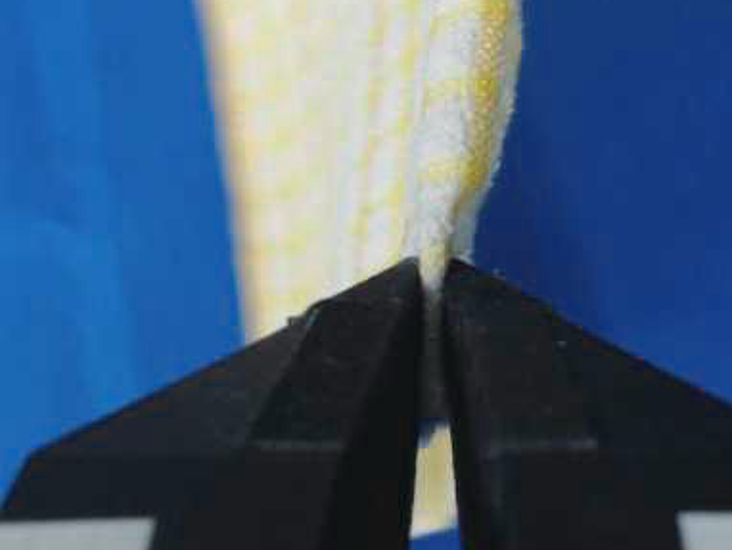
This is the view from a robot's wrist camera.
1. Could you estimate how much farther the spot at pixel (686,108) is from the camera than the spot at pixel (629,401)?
About 18.4 cm.
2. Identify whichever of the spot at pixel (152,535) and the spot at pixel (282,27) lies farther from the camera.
The spot at pixel (282,27).
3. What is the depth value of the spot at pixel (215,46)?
About 31.6 cm.
